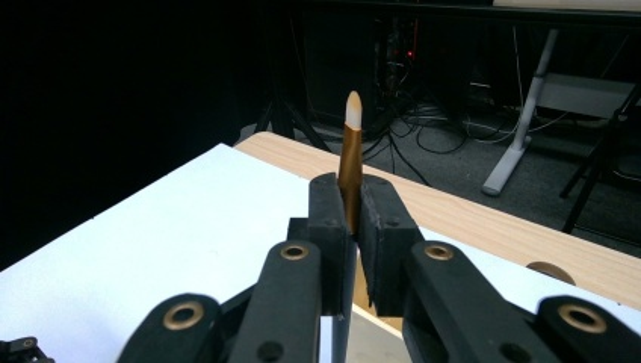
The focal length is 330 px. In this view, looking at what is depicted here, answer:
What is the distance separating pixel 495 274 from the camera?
0.348 meters

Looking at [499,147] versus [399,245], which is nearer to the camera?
[399,245]

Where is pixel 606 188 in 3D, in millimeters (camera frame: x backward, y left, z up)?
(-1339, -1178, -30)

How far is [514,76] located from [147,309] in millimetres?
1958

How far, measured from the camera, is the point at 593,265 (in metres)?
0.369

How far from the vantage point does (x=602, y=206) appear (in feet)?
4.149

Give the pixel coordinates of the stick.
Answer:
(351,147)

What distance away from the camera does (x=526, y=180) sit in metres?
1.418

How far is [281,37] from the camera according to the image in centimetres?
142.2

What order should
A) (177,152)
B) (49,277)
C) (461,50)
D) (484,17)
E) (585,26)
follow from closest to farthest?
(49,277)
(585,26)
(484,17)
(177,152)
(461,50)

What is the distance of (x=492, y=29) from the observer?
5.525 ft

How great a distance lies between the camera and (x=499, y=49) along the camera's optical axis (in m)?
1.709

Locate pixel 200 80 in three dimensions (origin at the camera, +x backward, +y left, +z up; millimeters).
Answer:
(-1321, 482, 403)

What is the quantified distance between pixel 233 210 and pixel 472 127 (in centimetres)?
166.0

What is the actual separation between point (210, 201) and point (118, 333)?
0.205 meters

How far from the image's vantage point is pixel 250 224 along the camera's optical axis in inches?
17.65

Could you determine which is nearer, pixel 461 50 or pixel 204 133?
pixel 204 133

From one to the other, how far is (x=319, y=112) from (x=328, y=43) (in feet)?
1.296
